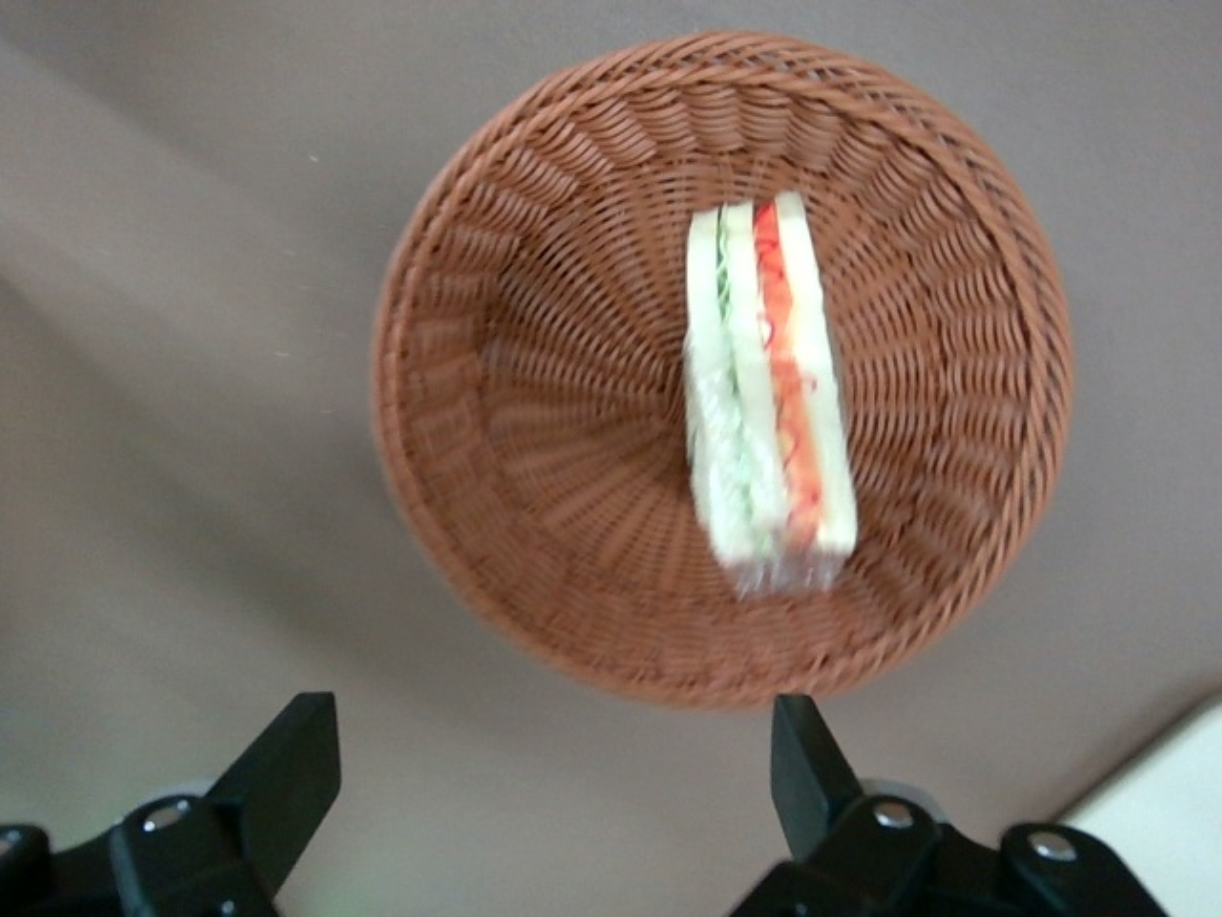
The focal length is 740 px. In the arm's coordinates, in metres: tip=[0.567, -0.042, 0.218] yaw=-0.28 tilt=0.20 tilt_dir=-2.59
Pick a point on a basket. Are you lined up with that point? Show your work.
Basket: at (499, 383)
Spot straight below the gripper: (647, 441)
Error right in the image ≈ -0.074 m
Error up in the image ≈ 0.028 m
Image right, in the arm's axes = (cos(yaw), sin(yaw)) = (cos(-0.28), sin(-0.28)) = (0.961, -0.276)
Image up, in the arm's axes = (-sin(yaw), cos(yaw)) = (0.276, 0.961)
Move = error right * image right + error up * image up = -0.074 * (0.961, -0.276) + 0.028 * (0.276, 0.961) = (-0.063, 0.047) m
New position = tip + move = (0.567, -0.042) + (-0.063, 0.047) = (0.504, 0.005) m
Distance to move = sqrt((-0.063)^2 + 0.047^2) = 0.079 m
Lined up (within 0.02 m)? 0.079 >= 0.02, so no
